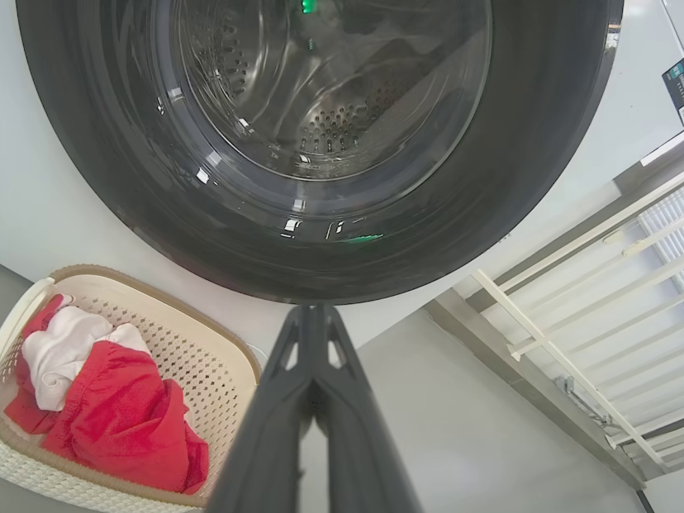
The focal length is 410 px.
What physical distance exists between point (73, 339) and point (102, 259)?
0.357 feet

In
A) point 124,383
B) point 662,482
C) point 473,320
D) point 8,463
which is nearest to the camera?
point 8,463

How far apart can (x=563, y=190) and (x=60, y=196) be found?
0.548 meters

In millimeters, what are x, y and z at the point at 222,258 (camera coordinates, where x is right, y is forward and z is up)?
(-129, 433, -4)

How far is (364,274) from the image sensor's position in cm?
44.8

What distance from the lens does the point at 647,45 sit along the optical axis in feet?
1.221

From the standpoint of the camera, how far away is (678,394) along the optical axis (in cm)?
218.4

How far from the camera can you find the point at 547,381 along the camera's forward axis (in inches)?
82.20

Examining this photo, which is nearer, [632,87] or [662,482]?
[632,87]

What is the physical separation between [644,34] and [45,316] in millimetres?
629

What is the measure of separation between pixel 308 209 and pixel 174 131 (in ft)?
0.522

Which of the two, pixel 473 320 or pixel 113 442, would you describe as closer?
pixel 113 442

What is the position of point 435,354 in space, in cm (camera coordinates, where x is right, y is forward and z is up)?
(34.0, 144.8, -35.7)

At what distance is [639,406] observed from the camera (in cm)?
225.5

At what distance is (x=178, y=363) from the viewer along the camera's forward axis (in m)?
0.556

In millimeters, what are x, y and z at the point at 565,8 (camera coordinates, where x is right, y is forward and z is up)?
(170, 321, 188)

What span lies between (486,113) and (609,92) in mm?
121

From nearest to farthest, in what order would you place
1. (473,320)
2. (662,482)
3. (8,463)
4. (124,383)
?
(8,463) < (124,383) < (473,320) < (662,482)

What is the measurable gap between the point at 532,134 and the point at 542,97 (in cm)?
3.1

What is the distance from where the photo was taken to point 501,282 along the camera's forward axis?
73.40 inches

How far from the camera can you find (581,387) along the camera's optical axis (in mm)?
2170

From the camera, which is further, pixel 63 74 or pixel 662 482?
pixel 662 482

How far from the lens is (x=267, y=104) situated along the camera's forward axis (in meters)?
0.424
